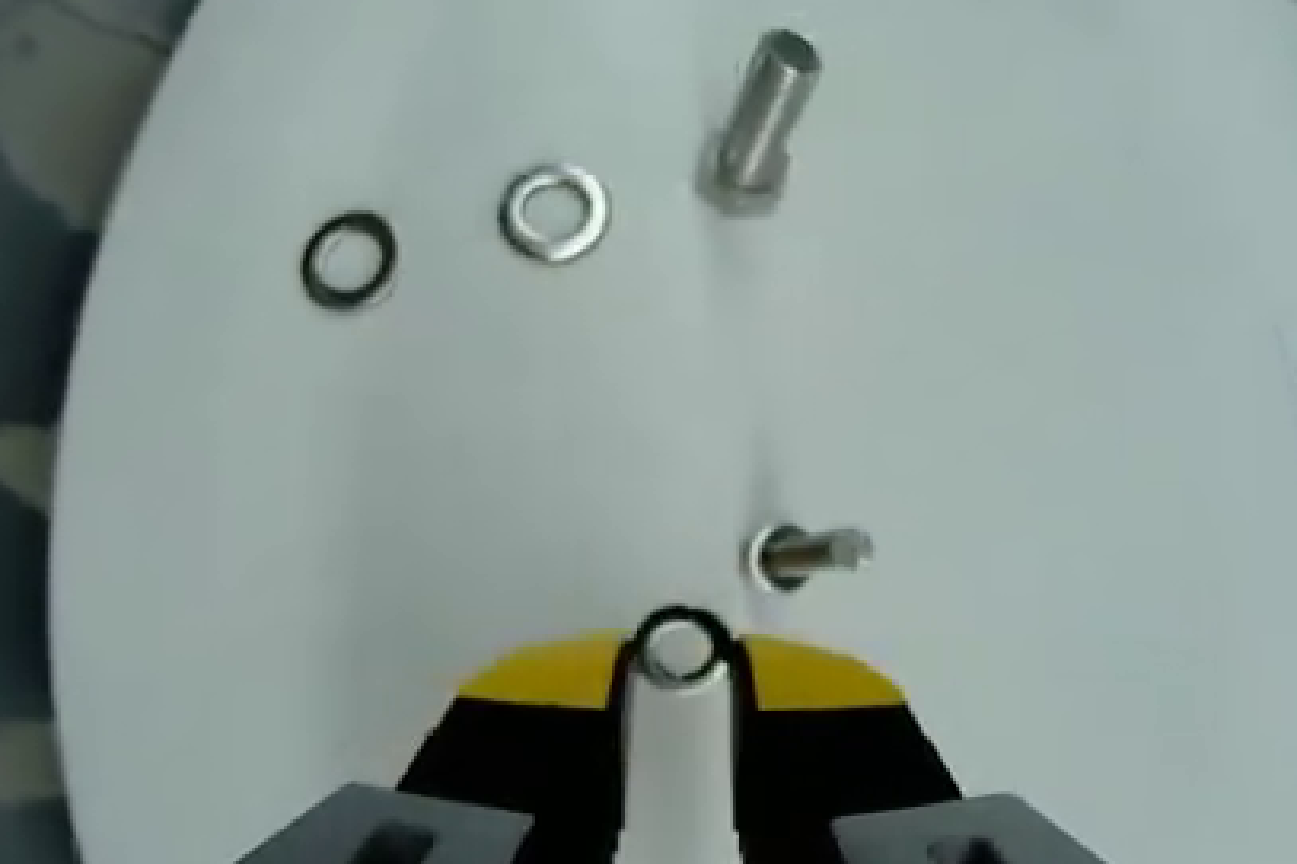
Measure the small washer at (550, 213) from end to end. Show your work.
Real size ≈ 3.4 cm
Opposite edges: (501, 213), (607, 213)
Size in the image = 607 - 501 = 106 px
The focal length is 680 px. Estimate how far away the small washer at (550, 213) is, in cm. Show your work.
Depth = focal length · real size / size in the image = 680 · 3.4 / 106 = 21.8 cm
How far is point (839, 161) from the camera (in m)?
0.237
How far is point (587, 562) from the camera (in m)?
0.180
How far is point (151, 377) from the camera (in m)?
0.178
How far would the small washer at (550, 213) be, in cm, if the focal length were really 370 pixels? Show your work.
Depth = focal length · real size / size in the image = 370 · 3.4 / 106 = 11.9 cm
